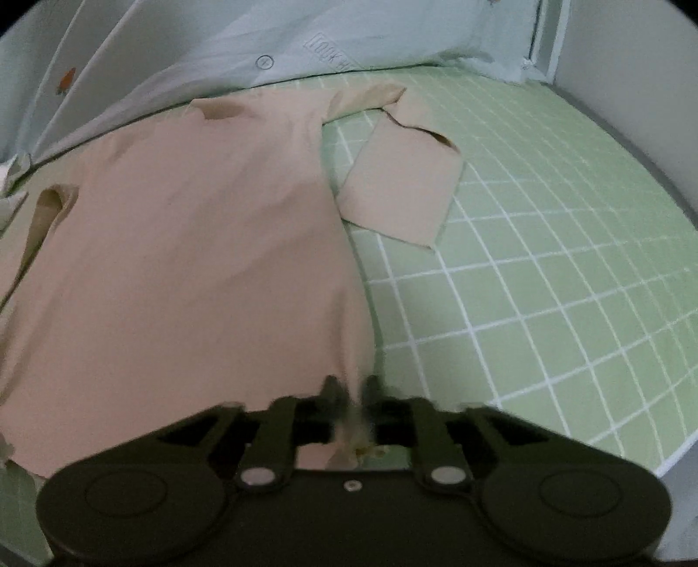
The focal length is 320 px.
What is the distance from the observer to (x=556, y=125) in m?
0.38

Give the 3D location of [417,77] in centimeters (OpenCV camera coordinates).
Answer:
(11.1, -38.4, 44.7)

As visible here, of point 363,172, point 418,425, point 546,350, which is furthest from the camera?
point 363,172

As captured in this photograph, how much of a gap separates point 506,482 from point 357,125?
395mm

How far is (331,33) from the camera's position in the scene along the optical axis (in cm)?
34.9

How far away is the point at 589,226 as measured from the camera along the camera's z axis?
0.26 metres

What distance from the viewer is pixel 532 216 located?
26.3cm

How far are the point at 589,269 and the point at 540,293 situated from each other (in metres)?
0.07

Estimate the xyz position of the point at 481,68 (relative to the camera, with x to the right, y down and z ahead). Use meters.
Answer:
(0.242, -0.442, 0.454)

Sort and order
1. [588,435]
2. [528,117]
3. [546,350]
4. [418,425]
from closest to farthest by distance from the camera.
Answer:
[418,425]
[588,435]
[546,350]
[528,117]

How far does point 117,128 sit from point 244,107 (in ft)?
0.95

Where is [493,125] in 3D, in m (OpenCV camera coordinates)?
(0.190, -0.240, 0.359)

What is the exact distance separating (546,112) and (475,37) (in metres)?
0.18

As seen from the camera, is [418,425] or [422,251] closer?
[418,425]

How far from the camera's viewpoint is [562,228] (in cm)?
25.5

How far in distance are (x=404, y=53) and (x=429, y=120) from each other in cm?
19.2

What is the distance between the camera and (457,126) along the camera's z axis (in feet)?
1.16

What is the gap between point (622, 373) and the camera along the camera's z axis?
0.18 m

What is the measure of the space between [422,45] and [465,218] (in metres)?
0.38

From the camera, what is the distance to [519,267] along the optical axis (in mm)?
232

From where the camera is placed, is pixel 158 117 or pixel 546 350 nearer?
pixel 546 350

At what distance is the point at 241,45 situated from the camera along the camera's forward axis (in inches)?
13.41

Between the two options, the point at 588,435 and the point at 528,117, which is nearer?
the point at 588,435
